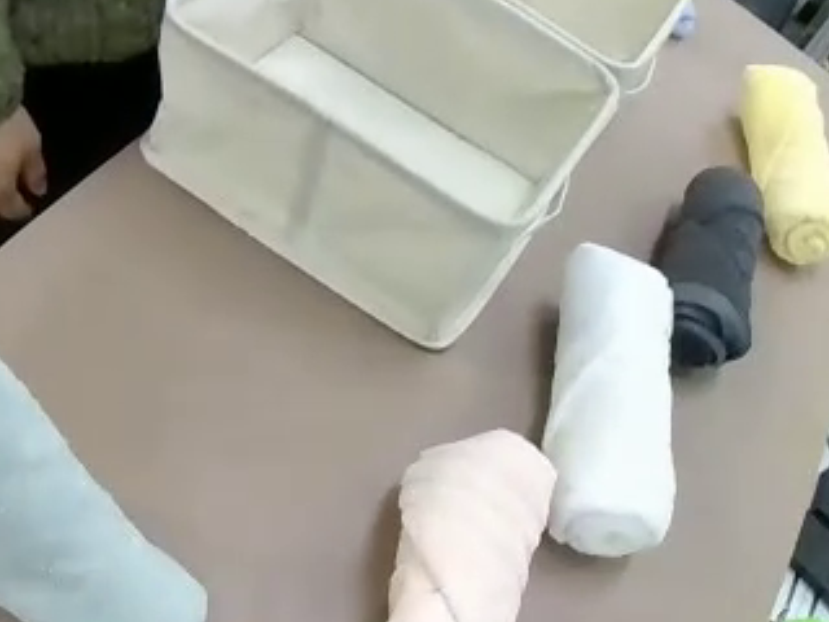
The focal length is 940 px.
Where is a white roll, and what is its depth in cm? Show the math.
Location: (607, 439)
Edges: (552, 401), (668, 399)
Span in pixels = √((668 − 552)² + (401 − 399)²) = 116 px
Real span ≈ 8.0 cm
Distance from the camera = focal length × real span ÷ span in pixels = 940 × 8.0 ÷ 116 = 64.8 cm
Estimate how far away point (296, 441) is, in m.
0.600
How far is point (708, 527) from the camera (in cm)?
67.3
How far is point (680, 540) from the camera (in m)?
0.660
